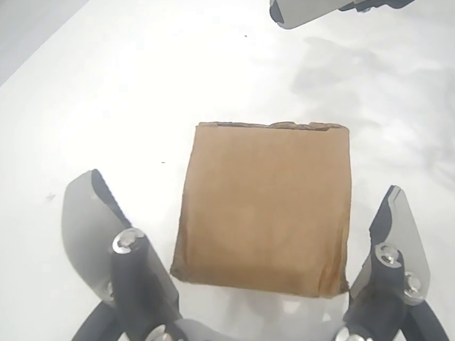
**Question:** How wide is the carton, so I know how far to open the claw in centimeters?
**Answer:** 7.9 cm

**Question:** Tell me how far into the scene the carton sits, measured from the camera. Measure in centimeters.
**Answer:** 11.8 cm

